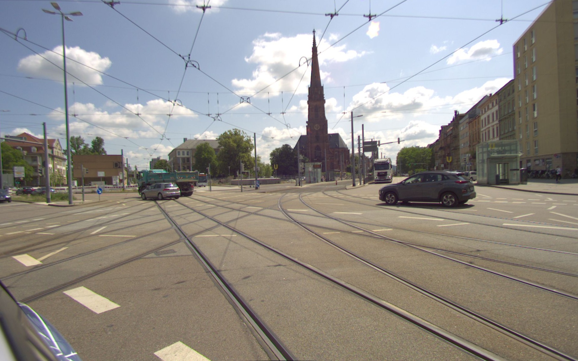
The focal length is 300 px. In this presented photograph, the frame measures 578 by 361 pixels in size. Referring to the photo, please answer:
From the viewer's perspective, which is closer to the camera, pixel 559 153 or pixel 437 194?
pixel 437 194

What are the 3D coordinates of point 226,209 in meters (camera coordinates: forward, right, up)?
(18.07, -3.47, -1.75)

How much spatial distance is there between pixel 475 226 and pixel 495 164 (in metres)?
26.1

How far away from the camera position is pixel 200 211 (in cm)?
1751

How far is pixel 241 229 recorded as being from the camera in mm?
9648

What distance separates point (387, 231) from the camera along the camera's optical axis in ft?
27.2

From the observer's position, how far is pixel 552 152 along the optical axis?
40.6 m

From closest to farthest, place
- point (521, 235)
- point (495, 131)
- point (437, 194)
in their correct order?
point (521, 235) < point (437, 194) < point (495, 131)

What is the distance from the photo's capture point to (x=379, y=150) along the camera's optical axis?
4282 centimetres

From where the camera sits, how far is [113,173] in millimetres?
65933

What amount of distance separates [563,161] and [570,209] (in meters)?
36.3

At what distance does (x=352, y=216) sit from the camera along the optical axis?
12.0m

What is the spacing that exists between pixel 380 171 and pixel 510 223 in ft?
132

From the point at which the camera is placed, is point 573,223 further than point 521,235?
Yes

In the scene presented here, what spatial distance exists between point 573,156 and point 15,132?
60.7 meters

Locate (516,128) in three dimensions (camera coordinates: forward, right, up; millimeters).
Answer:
(52179, 40326, 8709)

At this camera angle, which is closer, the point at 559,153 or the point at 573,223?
the point at 573,223

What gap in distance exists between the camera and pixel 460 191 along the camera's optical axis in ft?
40.5

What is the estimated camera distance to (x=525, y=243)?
20.5 feet

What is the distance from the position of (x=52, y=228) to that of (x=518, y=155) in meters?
36.4

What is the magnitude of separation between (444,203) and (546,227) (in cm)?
465

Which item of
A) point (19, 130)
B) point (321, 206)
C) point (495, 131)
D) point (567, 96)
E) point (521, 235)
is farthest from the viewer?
point (495, 131)

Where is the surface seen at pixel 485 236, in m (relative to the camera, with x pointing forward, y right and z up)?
(7.07, 4.73, -1.30)
